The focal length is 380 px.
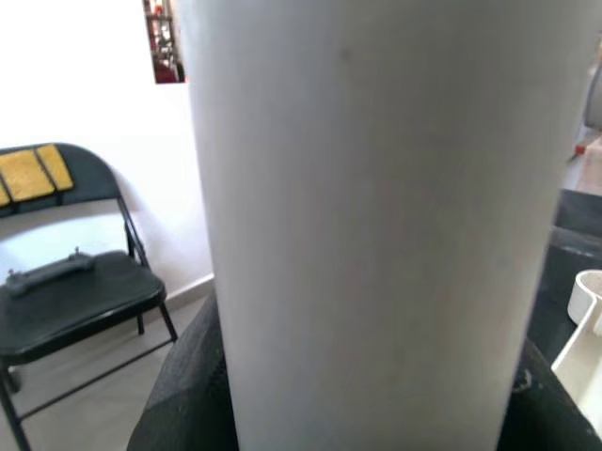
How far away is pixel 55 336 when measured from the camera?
0.877 m

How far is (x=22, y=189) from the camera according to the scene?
100.1cm

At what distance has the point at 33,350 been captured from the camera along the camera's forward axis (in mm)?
851

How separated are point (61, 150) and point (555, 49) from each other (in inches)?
48.95

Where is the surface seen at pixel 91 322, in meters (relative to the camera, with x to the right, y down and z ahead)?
(-0.513, 0.250, 0.925)

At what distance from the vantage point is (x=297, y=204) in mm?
49

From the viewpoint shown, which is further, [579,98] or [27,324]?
[27,324]

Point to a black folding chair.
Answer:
(76, 283)

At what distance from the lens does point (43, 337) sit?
0.864 m

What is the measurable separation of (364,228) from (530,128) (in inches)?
0.92

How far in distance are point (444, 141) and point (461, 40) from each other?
11 mm

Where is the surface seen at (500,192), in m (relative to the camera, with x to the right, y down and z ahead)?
(0.025, -0.004, 0.048)

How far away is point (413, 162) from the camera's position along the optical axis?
46mm

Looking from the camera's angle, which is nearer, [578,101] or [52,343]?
[578,101]

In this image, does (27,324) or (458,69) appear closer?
(458,69)

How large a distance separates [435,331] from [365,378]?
1.3cm

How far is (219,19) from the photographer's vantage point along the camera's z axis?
0.045 meters

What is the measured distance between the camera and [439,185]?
0.153 feet
